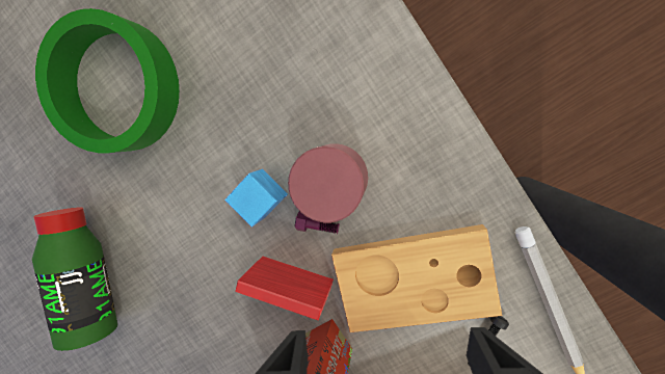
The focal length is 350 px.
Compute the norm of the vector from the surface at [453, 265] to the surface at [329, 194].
Approximately 0.095m
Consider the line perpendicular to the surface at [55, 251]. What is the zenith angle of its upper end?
Approximately 36°
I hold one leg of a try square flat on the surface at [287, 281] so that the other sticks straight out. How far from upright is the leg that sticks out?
Approximately 90°
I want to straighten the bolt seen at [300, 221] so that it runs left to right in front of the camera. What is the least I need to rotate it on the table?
Approximately 9°
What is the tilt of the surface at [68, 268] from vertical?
Approximately 47°
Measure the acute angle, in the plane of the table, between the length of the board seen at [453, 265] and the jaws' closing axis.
Approximately 11°
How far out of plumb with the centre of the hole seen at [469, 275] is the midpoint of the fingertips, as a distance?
Approximately 0.063m
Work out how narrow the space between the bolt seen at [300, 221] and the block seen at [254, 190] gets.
Approximately 0.014m
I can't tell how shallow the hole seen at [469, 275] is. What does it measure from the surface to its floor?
Approximately 0.011m
